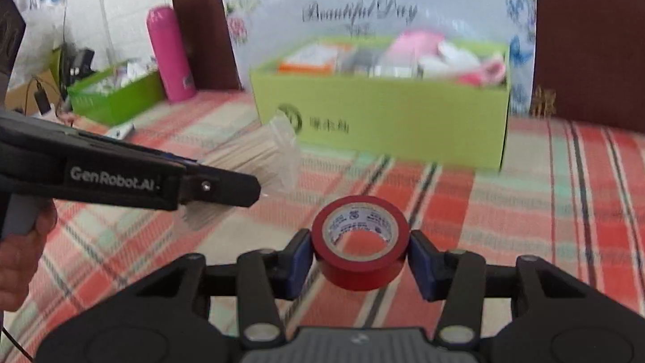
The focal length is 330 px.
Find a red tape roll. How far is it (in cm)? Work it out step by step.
Position in the image: (354, 212)
Edges: (312, 243), (408, 243)
Apparent span = 408 - 312 = 96 px
True span ≈ 3.7 cm
Depth = focal length × true span / apparent span = 330 × 3.7 / 96 = 12.7 cm
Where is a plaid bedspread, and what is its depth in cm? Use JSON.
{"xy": [620, 208], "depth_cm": 23.8}
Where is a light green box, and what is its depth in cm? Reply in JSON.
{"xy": [441, 121], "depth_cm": 29.7}
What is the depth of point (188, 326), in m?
0.053
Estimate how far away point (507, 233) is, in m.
0.244
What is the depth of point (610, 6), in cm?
29.1
